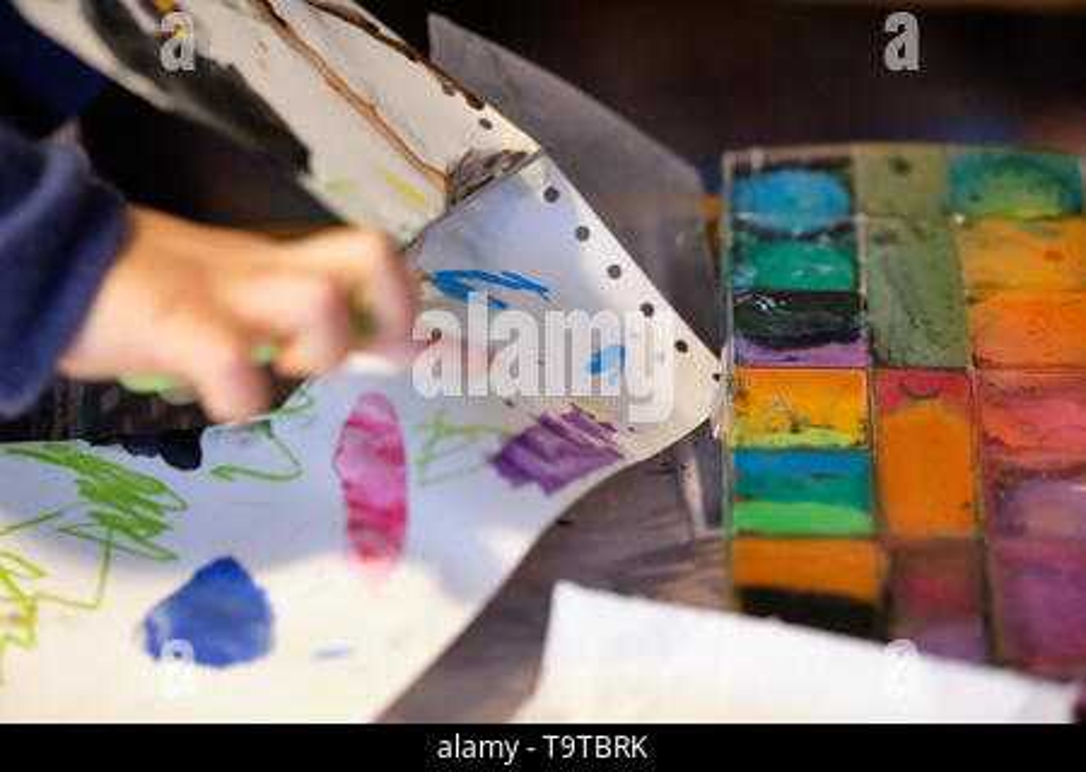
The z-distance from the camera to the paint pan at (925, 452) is 13.9 in.
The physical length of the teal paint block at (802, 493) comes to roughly 1.2 in.
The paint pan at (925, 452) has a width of 0.8 in.
